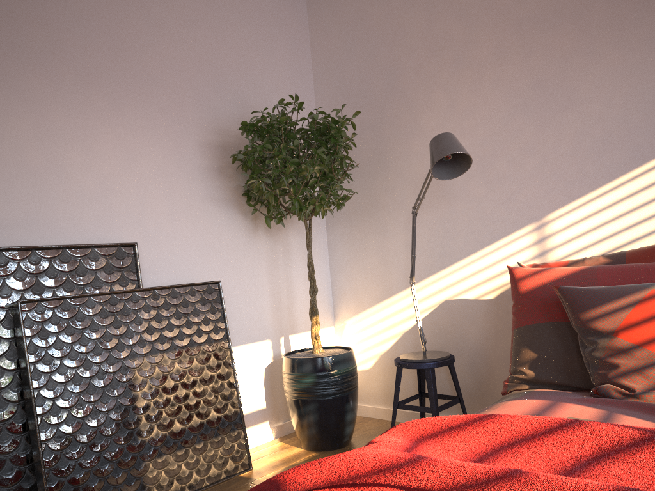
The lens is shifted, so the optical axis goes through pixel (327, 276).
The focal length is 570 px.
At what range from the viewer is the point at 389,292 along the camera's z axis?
3.64m

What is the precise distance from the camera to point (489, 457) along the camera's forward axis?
1.29 meters

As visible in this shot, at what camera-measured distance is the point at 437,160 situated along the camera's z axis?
2538 millimetres

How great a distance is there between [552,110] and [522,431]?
2.05 m

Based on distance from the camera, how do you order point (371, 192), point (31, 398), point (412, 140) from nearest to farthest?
point (31, 398) → point (412, 140) → point (371, 192)

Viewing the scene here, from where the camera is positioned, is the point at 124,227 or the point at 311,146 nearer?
the point at 124,227

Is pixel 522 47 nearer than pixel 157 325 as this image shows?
No

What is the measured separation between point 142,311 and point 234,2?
6.58ft

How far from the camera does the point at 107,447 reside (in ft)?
8.15

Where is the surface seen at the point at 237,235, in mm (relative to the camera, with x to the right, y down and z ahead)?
(-538, -246, 3388)

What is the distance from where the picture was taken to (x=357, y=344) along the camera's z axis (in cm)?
385

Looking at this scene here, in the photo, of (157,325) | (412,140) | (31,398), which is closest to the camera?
(31,398)

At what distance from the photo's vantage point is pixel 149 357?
8.88 ft

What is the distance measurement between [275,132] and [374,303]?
1309 millimetres

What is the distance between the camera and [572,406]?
1.73 m

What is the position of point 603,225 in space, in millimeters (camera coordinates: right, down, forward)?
(1336, -248, 2741)

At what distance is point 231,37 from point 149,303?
174 centimetres

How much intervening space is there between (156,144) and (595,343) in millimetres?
2318

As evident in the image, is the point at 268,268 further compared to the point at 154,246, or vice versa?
the point at 268,268

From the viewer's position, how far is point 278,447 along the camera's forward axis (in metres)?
3.33

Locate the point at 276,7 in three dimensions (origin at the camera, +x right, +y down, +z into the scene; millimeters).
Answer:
(-334, -1770, 3720)

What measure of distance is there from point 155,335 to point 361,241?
1.56 m

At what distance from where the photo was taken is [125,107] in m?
2.90
